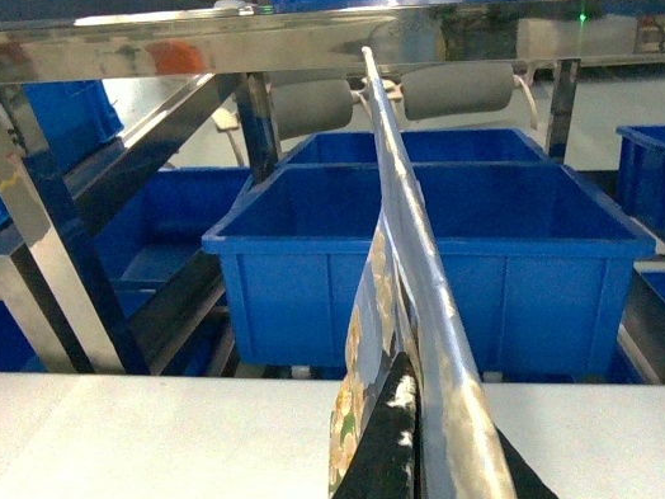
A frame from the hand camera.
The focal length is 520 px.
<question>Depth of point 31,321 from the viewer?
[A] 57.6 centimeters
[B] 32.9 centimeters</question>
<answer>[A] 57.6 centimeters</answer>
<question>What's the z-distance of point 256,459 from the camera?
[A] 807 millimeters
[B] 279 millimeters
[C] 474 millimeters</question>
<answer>[C] 474 millimeters</answer>
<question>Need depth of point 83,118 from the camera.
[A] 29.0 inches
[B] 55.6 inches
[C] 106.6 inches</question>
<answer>[A] 29.0 inches</answer>
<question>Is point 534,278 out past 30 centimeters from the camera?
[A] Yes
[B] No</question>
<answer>[A] Yes</answer>
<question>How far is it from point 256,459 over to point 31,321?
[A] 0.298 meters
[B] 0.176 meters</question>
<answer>[A] 0.298 meters</answer>
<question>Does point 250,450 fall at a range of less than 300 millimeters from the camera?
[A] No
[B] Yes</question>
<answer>[A] No</answer>
